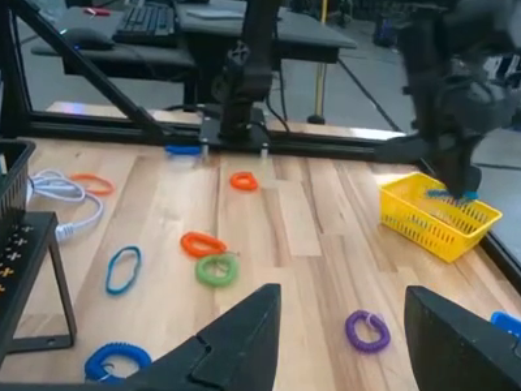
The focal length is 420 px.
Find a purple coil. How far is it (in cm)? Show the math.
Pixel: (367, 347)
Edge pixels: (351, 316), (383, 348)
Apparent span = √((383 − 351)² + (348 − 316)²) = 45 px
Real span ≈ 4.9 cm
Depth = focal length × real span ÷ apparent span = 420 × 4.9 ÷ 45 = 45.7 cm
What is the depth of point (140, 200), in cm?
59.4
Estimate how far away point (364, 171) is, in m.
0.792
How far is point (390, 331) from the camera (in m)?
0.455
